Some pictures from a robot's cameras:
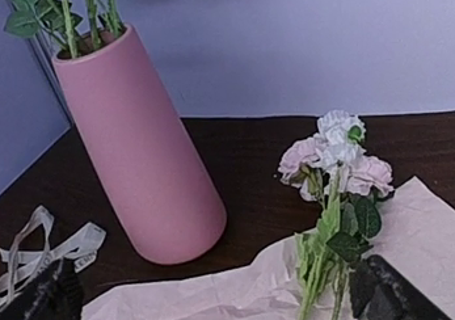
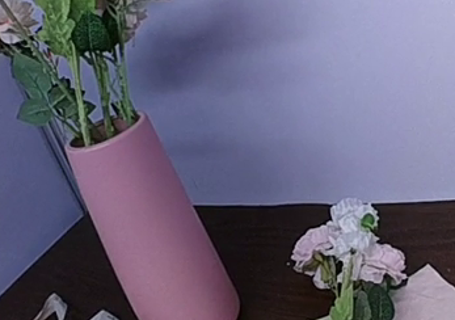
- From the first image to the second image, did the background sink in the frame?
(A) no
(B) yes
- (B) yes
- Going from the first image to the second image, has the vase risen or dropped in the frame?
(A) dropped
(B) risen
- (A) dropped
